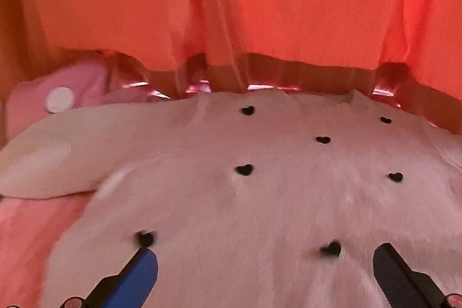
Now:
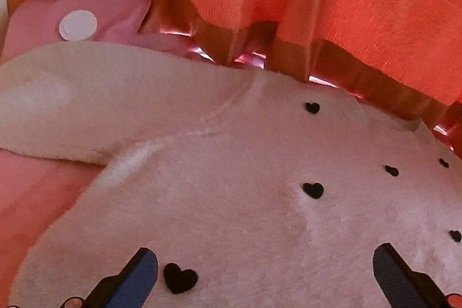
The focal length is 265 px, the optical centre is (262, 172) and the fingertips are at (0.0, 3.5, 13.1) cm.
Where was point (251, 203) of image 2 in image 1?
[201, 192]
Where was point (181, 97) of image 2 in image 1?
[144, 132]
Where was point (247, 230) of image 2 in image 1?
[200, 212]
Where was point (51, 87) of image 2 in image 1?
[51, 148]
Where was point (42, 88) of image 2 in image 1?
[46, 150]
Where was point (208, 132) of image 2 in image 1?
[166, 150]
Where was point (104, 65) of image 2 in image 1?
[86, 124]
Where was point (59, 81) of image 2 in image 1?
[56, 142]
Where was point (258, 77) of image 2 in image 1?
[201, 100]
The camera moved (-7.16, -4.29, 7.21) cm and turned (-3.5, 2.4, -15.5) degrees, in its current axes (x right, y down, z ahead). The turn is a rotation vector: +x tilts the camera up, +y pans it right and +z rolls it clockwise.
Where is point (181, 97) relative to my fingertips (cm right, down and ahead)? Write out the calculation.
In image 1: (144, 132)
Lens distortion: too large to triangulate
Depth: about 26.2 cm
Right of the camera: about -8.5 cm
Down from the camera: about -7.9 cm
From the fingertips = (right, down, depth) - fingertips = (-8.5, -7.9, 26.2) - (0.0, 3.5, 13.1) = (-8.5, -11.4, 13.1) cm
Between the fingers? no
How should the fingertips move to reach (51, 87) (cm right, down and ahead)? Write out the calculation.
In image 1: (51, 148)
Lens distortion: too large to triangulate
Depth: about 20.1 cm
Right of the camera: about -22.2 cm
Down from the camera: about -9.0 cm
From the fingertips = (right, down, depth) - fingertips = (-22.2, -9.0, 20.1) - (0.0, 3.5, 13.1) = (-22.2, -12.5, 7.0) cm
Between the fingers? no
